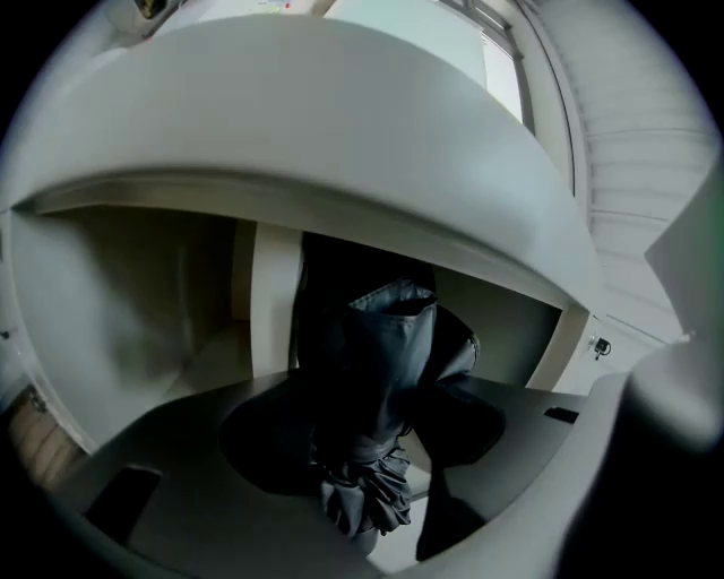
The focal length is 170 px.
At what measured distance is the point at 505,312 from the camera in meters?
0.15

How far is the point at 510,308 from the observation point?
14.9 centimetres

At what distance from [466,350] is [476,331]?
155 millimetres

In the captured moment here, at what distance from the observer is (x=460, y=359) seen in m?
0.07

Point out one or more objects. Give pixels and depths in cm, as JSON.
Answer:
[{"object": "folded black umbrella", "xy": [373, 363], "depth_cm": 6.2}]

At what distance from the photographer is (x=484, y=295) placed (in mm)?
189

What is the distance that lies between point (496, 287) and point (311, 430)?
22.4 cm

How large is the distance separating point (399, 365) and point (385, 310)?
0.02m

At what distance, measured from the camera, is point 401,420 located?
67 millimetres

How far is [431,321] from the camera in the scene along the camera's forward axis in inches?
2.68

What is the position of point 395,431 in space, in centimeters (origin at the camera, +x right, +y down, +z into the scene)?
(1.5, 6.9, 6.6)

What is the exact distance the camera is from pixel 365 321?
6.1 centimetres

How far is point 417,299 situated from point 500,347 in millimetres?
157

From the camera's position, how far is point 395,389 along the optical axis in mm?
64

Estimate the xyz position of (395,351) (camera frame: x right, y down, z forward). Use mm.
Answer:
(12, 24, 61)
